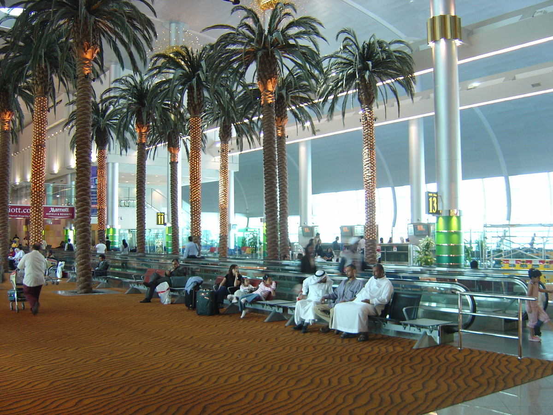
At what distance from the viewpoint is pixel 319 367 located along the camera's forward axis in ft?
22.8

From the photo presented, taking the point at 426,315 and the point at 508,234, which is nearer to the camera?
the point at 426,315

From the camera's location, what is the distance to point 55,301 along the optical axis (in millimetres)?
15156

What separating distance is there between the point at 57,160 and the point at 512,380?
122 feet

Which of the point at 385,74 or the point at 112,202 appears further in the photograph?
the point at 112,202

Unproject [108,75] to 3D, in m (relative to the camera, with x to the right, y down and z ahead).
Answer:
(-12.11, -9.52, 36.78)

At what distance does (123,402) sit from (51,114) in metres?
43.9

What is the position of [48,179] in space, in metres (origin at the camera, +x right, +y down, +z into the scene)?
(-19.81, -2.42, 44.25)

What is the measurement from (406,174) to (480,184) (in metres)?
6.16

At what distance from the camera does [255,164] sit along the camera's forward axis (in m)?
55.0

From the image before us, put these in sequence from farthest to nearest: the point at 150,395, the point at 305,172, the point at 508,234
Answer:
the point at 305,172, the point at 508,234, the point at 150,395

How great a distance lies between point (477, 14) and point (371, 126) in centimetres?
1206

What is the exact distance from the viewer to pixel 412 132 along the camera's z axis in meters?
30.3

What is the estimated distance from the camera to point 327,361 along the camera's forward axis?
730 cm

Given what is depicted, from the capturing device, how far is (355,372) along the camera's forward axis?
6.64m

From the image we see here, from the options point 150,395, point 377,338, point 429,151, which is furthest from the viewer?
point 429,151

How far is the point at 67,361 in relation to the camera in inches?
289

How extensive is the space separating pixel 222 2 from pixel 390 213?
84.3ft

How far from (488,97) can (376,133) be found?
688 inches

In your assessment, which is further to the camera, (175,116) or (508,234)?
(175,116)

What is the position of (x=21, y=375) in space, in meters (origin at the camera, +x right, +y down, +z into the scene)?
(-3.28, 2.16, 6.57)

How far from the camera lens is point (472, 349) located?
25.8ft

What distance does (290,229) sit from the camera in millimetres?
60750
